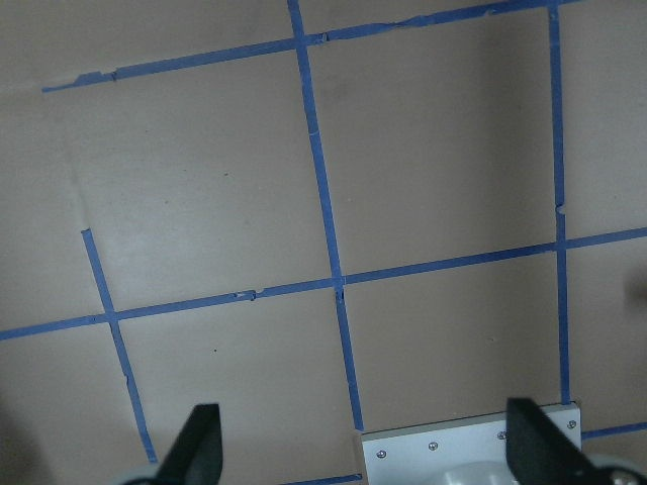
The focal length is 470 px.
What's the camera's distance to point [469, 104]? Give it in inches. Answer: approx. 18.0 inches
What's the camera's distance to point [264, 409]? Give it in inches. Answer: approx. 21.2 inches
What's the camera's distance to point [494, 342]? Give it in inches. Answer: approx. 20.6 inches
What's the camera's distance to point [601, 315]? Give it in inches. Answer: approx. 20.3 inches
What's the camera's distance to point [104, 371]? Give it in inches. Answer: approx. 20.6 inches
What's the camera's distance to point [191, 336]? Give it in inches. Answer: approx. 20.3 inches
